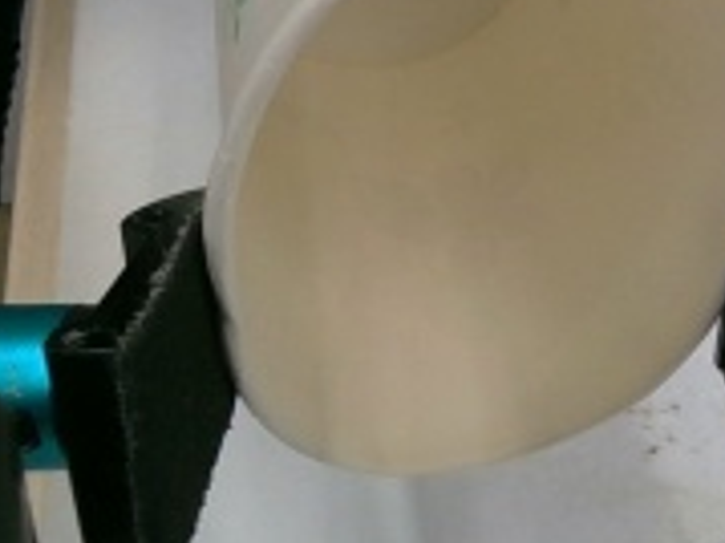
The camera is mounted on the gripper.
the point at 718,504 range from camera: 0.202 meters
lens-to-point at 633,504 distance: 0.202 meters
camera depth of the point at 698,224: 0.100 meters
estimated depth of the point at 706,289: 0.101 meters
